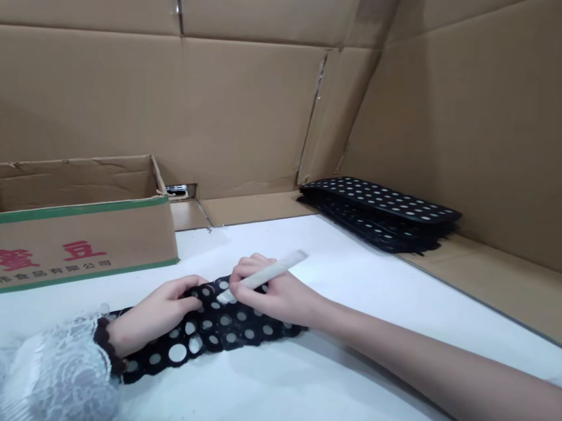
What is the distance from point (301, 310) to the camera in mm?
212

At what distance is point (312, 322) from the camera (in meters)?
0.21

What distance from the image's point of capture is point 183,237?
15.63 inches

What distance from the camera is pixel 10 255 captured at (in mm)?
171

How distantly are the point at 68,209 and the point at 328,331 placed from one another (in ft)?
1.03

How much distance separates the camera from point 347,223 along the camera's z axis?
50.3cm

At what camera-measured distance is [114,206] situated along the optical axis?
7.98 inches

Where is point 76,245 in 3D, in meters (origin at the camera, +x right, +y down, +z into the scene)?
(-0.258, 0.060, 0.207)

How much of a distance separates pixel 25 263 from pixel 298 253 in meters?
0.34

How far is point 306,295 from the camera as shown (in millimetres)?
223

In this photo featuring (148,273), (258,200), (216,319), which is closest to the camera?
(216,319)

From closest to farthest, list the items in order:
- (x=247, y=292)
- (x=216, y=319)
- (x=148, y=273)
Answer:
(x=247, y=292) < (x=216, y=319) < (x=148, y=273)

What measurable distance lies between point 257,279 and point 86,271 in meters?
0.25

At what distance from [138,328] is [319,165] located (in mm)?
689

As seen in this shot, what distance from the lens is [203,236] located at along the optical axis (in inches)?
16.20

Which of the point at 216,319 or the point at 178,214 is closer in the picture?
the point at 216,319

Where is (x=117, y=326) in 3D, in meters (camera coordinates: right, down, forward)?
(-0.140, 0.138, 0.152)

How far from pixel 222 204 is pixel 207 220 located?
0.379 feet

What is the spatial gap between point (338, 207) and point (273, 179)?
22.8 cm

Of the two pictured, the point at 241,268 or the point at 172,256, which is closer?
the point at 241,268

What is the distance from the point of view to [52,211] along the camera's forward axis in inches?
6.62

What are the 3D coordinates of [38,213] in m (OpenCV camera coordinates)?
(-0.252, 0.003, 0.160)
